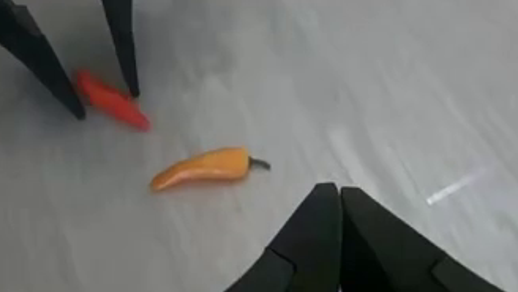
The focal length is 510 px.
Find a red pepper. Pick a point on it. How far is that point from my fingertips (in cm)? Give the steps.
Where the fingertips would meet: at (345, 205), depth: about 10.9 cm
Red pepper: at (105, 97), depth: about 29.4 cm
Forward = object depth - fingertip depth = 29.4 - 10.9 = 18.5 cm
Right of the fingertips: about -12.0 cm
Down from the fingertips: about -3.1 cm
Distance = sqrt(forward^2 + right^2 + down^2) = sqrt(18.5^2 + (-12.0)^2 + (-3.1)^2) = 22.3 cm
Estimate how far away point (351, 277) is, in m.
0.09
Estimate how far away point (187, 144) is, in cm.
29.3
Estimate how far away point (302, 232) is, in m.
0.08
